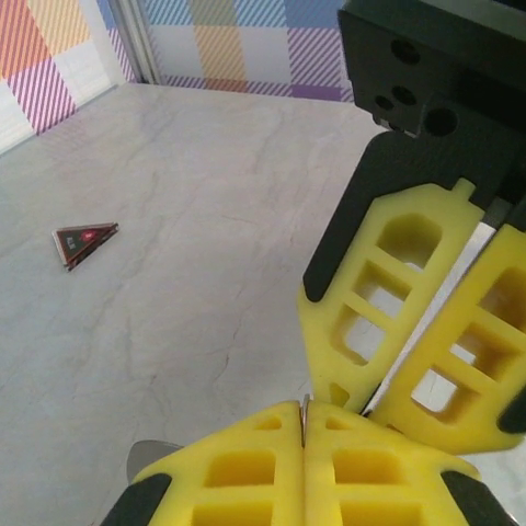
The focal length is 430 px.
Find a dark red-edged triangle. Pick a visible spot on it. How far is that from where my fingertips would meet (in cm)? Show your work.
Where the fingertips would meet: at (304, 427), depth ~ 9.3 cm
Dark red-edged triangle: at (83, 242), depth ~ 42.2 cm
Forward = object depth - fingertip depth = 42.2 - 9.3 = 32.9 cm
Right of the fingertips ~ -21.5 cm
Down from the fingertips ~ -5.7 cm
Straight-line distance = sqrt(forward**2 + right**2 + down**2) = sqrt(32.9**2 + (-21.5)**2 + (-5.7)**2) = 39.7 cm
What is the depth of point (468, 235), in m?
0.080
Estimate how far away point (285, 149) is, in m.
0.540
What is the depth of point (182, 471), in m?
0.064
